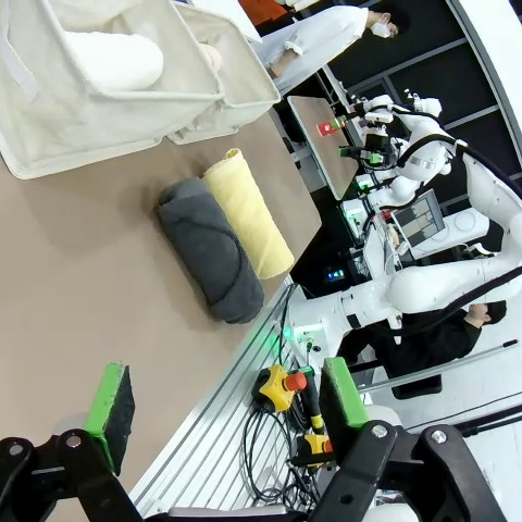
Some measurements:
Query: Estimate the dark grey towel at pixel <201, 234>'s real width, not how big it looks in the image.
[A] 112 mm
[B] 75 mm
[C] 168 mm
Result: [B] 75 mm
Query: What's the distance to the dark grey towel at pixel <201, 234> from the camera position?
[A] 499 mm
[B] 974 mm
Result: [A] 499 mm
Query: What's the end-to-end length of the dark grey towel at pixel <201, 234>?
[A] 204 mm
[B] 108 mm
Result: [A] 204 mm
